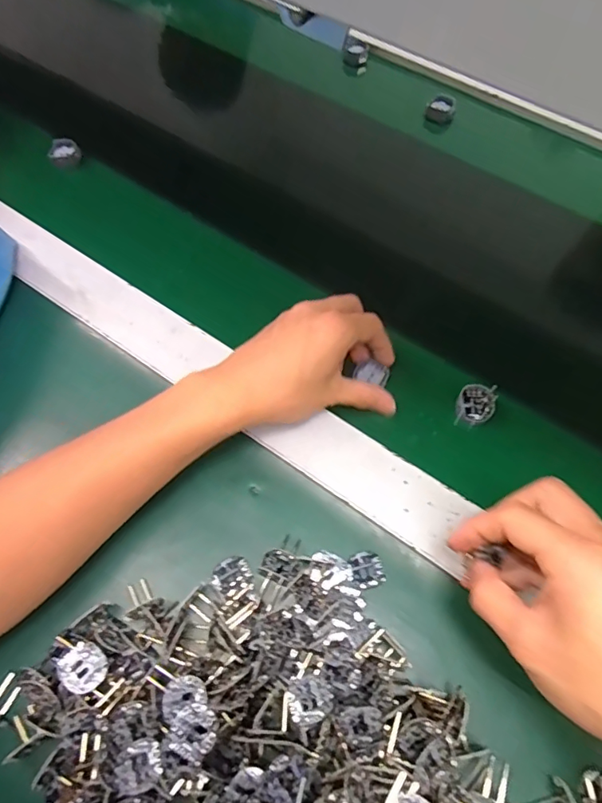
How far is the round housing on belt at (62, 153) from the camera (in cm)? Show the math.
Endpoints: (47, 154), (83, 154)
Physical size ≈ 3.5 cm
Size in pixels = 83 - 47 = 36 px
Focal length ≈ 510 px
Depth = focal length · physical size / size in pixels = 510 · 3.5 / 36 = 49.6 cm
